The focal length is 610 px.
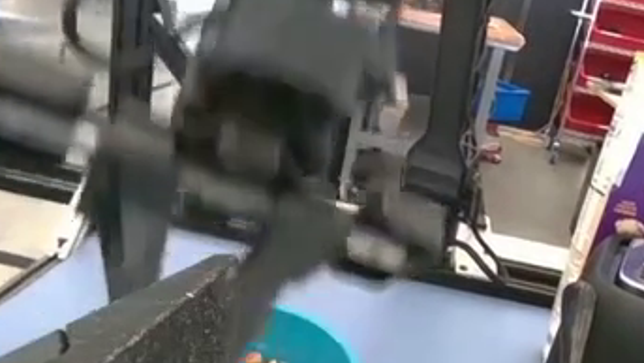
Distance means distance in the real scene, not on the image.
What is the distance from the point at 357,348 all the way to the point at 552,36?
12.997 ft

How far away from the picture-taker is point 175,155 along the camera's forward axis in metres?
0.221

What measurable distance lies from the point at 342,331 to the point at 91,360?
1.713 feet

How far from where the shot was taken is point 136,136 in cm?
21.9

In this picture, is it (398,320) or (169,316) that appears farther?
(398,320)

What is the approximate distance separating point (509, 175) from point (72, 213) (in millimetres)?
3234

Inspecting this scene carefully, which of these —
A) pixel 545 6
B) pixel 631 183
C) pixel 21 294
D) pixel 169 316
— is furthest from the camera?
pixel 545 6

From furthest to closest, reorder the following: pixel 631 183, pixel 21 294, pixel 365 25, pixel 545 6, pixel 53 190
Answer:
pixel 545 6 > pixel 53 190 > pixel 21 294 > pixel 631 183 > pixel 365 25

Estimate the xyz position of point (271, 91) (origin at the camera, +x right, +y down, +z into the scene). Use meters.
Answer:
(-0.017, -0.032, 0.223)

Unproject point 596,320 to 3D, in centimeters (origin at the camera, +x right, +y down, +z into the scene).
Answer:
(16.4, 8.3, 34.8)

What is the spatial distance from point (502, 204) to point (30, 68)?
3119mm

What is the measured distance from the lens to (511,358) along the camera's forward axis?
563mm

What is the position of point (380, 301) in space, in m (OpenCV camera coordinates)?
(0.062, 0.125, 0.634)

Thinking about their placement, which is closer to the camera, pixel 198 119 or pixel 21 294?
pixel 198 119

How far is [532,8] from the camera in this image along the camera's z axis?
13.253ft

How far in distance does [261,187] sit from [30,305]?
0.414 m

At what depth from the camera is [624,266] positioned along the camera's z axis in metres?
0.370

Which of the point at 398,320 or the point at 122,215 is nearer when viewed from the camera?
the point at 122,215

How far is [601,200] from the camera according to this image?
0.481m

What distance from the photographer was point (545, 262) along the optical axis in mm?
737

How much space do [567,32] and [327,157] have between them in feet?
13.864

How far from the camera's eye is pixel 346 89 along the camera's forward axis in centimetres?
21.4

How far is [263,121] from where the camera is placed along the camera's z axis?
8.88 inches
